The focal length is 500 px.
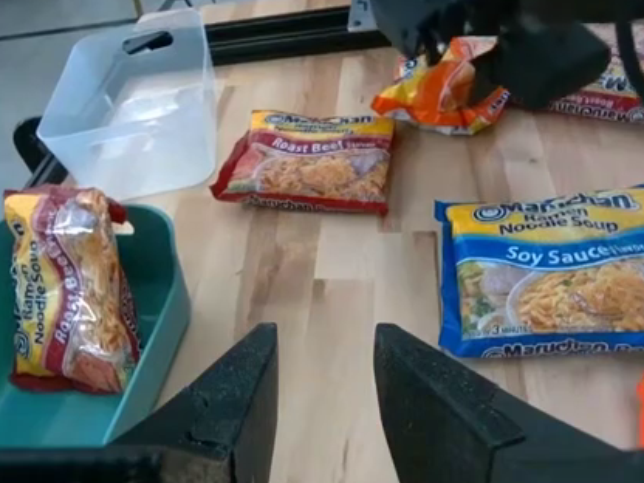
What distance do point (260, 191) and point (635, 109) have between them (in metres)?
0.299

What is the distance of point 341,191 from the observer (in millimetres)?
392

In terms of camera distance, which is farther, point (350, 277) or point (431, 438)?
point (350, 277)

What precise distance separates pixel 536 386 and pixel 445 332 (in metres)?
0.057

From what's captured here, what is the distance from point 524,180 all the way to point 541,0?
0.168 m

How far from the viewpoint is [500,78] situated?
0.345 metres

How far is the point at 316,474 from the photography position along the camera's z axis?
272mm

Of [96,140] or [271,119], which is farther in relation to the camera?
[271,119]

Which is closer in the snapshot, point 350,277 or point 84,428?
point 84,428

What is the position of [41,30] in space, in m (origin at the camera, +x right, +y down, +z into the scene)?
(-1.780, -1.340, 3.059)

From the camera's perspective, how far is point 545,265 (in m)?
0.308

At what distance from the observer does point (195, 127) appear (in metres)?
0.423

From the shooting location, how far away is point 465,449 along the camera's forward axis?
0.214 feet

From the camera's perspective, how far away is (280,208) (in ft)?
1.366

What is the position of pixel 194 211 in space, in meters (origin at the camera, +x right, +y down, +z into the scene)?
(-0.112, -0.026, 0.433)

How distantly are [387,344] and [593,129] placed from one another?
409 mm

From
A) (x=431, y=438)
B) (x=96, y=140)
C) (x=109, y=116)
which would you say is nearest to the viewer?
(x=431, y=438)

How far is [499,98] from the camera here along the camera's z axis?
17.09 inches

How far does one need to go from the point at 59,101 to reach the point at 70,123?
2.1cm

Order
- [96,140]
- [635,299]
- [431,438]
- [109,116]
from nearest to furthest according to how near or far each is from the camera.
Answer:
[431,438] < [635,299] < [96,140] < [109,116]

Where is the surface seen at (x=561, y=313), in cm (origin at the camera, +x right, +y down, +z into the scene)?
(13.3, 4.0, 28.9)

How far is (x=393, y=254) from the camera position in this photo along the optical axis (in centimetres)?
36.9

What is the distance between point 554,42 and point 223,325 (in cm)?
27.5
